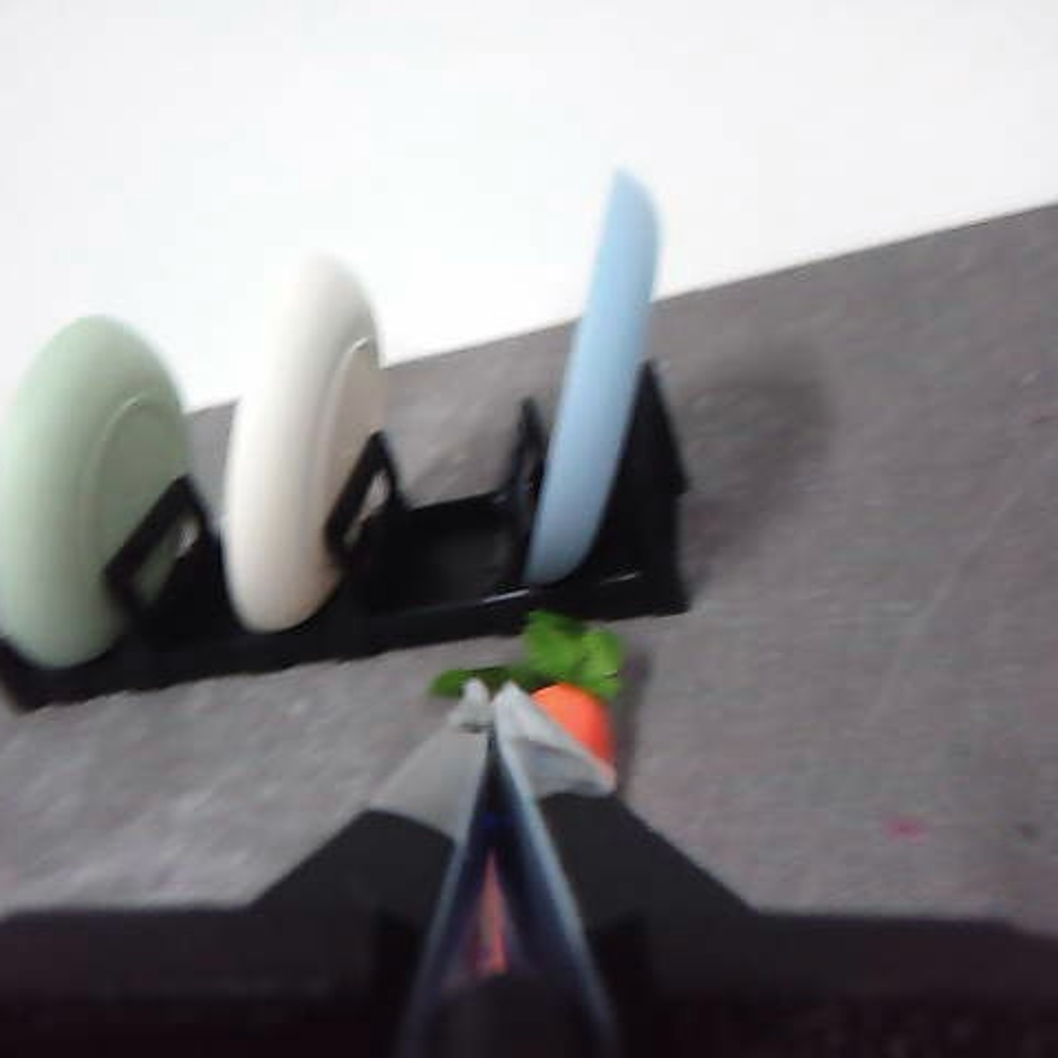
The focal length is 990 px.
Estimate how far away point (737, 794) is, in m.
0.370
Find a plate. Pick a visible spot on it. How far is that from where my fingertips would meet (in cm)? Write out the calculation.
Where the fingertips would meet: at (492, 717), depth ≈ 13.4 cm
Plate: at (91, 450), depth ≈ 49.0 cm
Forward = object depth - fingertip depth = 49.0 - 13.4 = 35.6 cm
Right of the fingertips ≈ -19.8 cm
Down from the fingertips ≈ -6.3 cm
Total distance = sqrt(forward^2 + right^2 + down^2) = sqrt(35.6^2 + (-19.8)^2 + (-6.3)^2) = 41.2 cm
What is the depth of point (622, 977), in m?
0.065
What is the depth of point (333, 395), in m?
0.446
